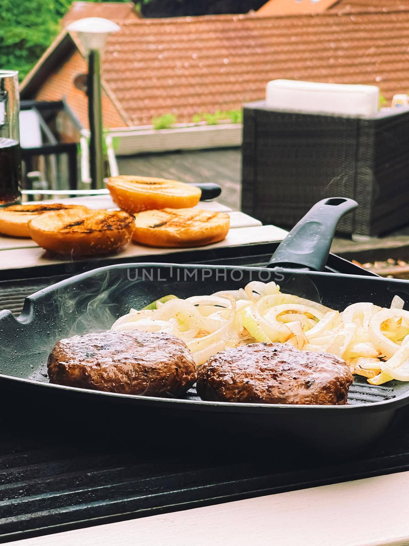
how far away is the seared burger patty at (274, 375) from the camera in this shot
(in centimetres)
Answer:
74.4 cm
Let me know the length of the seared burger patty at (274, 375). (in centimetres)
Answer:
11.2 cm
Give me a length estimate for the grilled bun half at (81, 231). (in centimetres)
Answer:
9.6 cm
